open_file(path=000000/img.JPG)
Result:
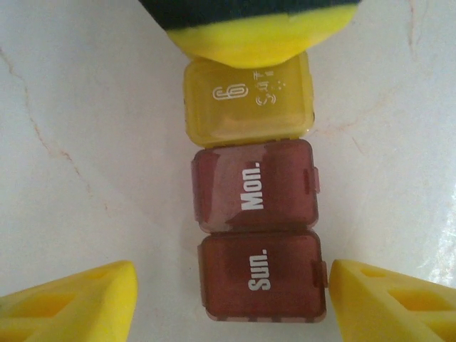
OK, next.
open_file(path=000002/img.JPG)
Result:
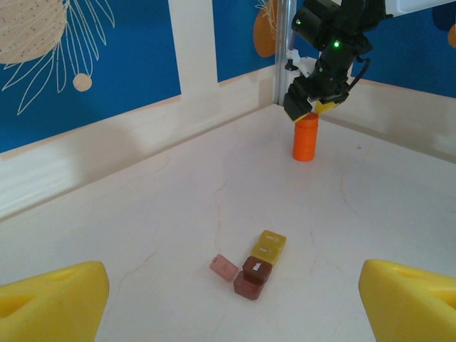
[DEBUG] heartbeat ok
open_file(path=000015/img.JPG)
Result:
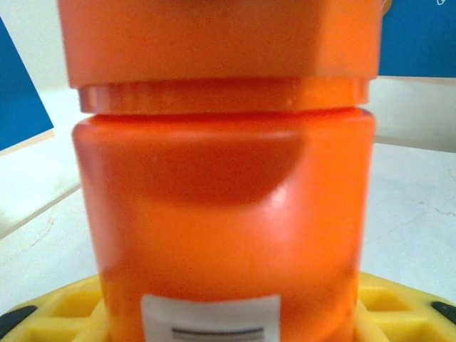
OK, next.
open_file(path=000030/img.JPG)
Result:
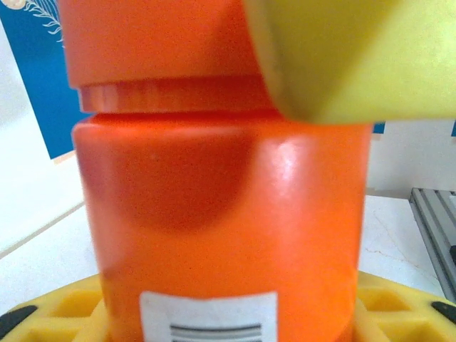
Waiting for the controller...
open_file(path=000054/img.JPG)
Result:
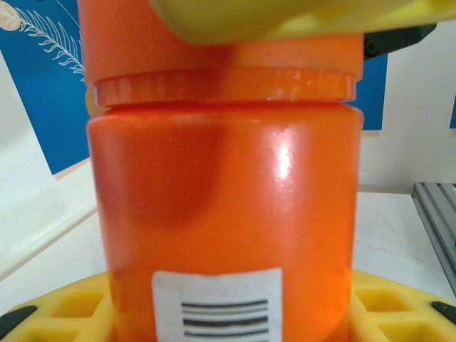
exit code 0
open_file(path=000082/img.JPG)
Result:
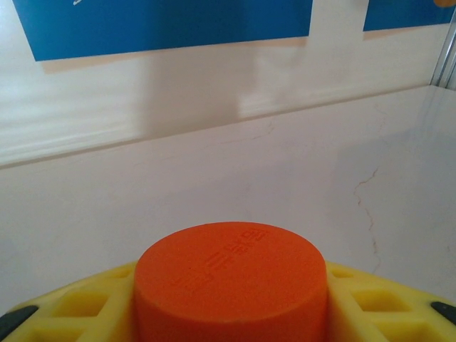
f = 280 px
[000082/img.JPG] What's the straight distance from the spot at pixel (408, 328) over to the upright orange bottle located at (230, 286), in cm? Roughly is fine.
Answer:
4
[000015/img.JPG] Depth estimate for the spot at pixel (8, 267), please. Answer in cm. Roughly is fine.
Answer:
41
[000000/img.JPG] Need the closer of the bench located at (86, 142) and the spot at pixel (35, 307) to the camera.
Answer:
spot at pixel (35, 307)
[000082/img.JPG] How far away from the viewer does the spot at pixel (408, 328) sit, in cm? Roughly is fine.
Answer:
5
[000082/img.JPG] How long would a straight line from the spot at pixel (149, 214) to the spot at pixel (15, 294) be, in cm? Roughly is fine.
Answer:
12
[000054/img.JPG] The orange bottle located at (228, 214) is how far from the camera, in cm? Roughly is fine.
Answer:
5
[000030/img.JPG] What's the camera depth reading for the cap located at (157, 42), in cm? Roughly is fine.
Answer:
4
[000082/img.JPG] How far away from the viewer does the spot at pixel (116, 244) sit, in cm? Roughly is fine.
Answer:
25
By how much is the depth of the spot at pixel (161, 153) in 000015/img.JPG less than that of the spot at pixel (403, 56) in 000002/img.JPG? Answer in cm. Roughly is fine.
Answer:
64
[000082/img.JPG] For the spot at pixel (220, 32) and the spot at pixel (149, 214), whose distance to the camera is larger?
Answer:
spot at pixel (220, 32)
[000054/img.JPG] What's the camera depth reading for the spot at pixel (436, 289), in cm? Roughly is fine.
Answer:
37
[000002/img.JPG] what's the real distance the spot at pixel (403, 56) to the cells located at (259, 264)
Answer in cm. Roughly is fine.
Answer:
63
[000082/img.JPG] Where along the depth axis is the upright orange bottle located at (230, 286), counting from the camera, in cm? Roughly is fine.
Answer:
6
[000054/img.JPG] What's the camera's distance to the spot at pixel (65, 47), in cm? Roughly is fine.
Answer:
63
